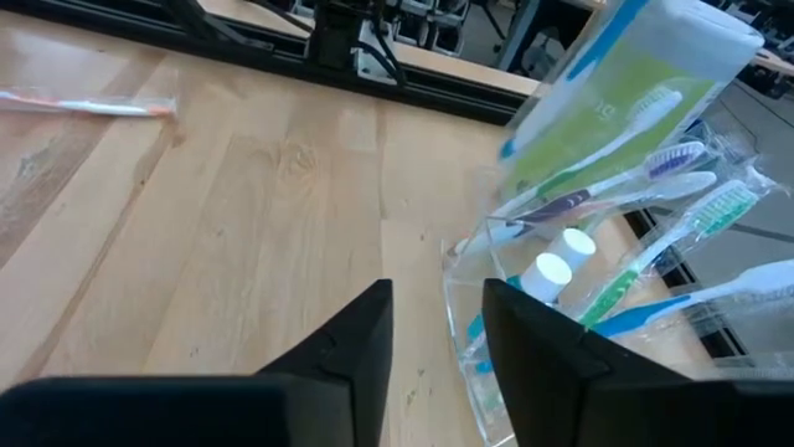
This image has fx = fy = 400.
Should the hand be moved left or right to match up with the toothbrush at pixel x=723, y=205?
Right, no doubt.
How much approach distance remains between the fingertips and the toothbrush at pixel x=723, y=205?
0.088 m from the fingertips.
